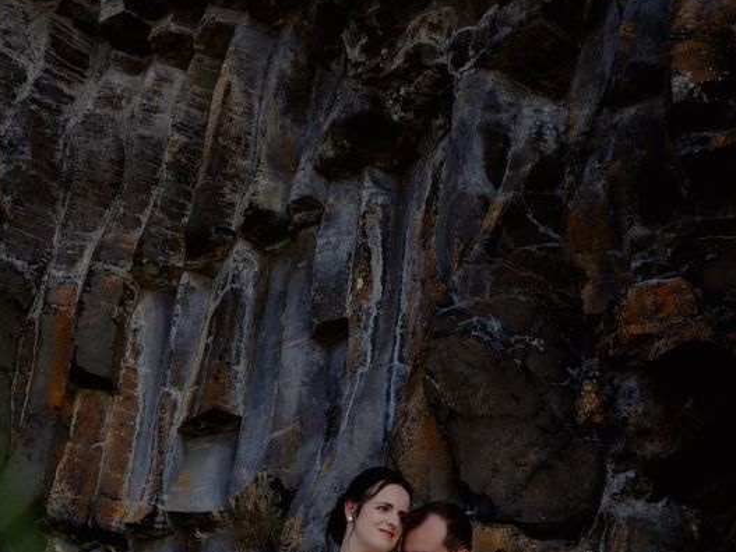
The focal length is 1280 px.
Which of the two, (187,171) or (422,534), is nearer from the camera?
(422,534)

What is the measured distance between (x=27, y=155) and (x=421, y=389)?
5.94 metres

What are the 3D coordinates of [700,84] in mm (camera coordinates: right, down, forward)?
(1379, -794, 5315)

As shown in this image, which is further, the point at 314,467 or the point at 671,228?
the point at 314,467

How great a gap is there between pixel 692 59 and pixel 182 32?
22.2ft

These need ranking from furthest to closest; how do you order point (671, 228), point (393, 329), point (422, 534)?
point (393, 329), point (671, 228), point (422, 534)

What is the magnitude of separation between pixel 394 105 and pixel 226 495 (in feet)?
9.35

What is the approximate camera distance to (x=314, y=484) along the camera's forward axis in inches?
284

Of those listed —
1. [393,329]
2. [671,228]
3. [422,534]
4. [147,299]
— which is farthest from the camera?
[147,299]

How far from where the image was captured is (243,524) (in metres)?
7.92

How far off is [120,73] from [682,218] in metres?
7.32

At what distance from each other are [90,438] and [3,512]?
84 cm

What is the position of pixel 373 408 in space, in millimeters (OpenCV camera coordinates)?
(31, 740, 7119)

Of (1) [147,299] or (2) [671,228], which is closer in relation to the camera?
(2) [671,228]

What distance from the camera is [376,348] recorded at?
7.65 m

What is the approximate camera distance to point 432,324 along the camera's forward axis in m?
6.33

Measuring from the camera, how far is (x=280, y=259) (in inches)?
372

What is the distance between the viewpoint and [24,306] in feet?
34.1

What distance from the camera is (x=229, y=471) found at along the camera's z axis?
28.9 feet

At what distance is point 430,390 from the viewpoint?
20.0 feet

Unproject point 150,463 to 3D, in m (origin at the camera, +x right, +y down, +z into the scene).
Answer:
(-1.62, 1.39, 9.47)

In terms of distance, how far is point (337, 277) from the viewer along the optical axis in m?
8.41

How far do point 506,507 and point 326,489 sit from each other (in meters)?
1.51
